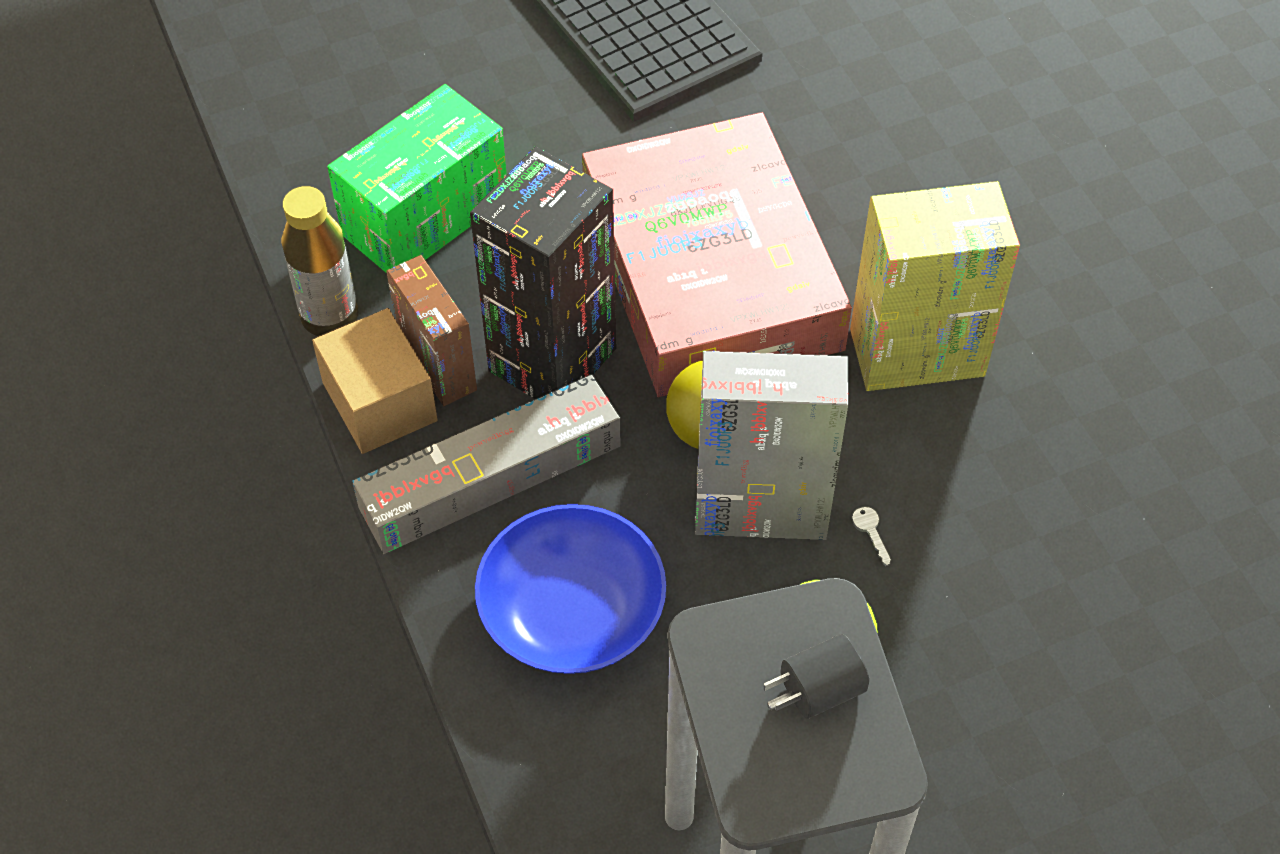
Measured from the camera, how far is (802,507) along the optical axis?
4.321ft

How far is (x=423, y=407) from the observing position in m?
1.387

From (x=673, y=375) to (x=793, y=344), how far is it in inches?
3.73

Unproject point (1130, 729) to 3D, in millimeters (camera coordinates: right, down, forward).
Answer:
(331, 204, 1272)

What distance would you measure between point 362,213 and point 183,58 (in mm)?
291

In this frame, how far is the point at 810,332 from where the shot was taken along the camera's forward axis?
4.630ft

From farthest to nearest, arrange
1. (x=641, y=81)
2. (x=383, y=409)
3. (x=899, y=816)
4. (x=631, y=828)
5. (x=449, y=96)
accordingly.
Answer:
(x=641, y=81) → (x=449, y=96) → (x=383, y=409) → (x=631, y=828) → (x=899, y=816)

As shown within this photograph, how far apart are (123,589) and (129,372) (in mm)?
292

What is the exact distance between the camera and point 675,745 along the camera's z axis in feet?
3.684

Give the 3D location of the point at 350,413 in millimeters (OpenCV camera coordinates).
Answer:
(-209, -10, 1360)

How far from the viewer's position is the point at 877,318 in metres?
1.354

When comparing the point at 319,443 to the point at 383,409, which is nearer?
the point at 383,409

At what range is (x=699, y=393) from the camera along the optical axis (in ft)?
4.421

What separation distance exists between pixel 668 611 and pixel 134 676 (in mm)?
883

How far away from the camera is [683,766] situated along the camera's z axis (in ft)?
3.760

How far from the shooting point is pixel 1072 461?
1391 mm

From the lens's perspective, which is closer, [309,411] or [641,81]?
[641,81]

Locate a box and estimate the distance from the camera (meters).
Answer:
[417,179], 1.432 meters
